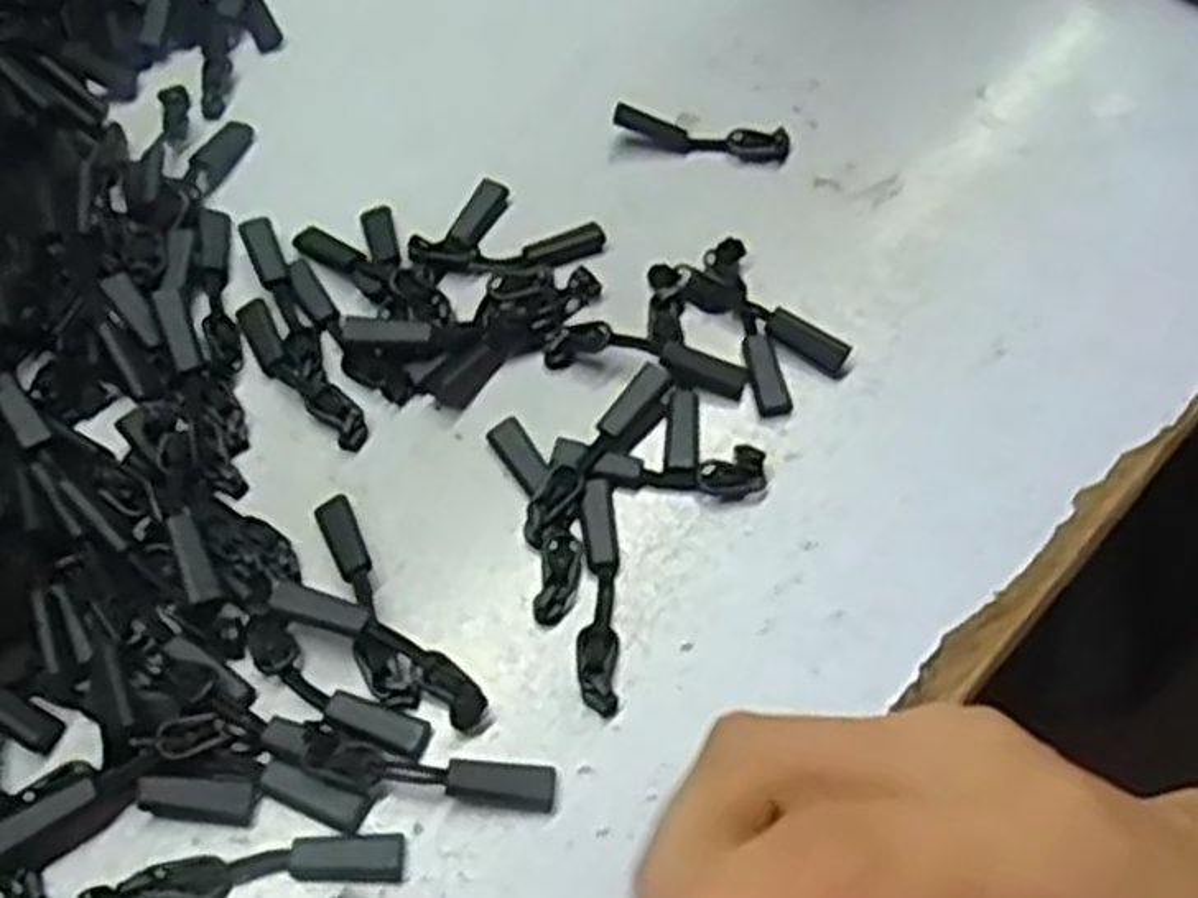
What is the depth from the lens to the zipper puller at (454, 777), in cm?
25.0
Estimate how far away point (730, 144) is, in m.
0.342
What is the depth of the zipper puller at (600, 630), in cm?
27.4
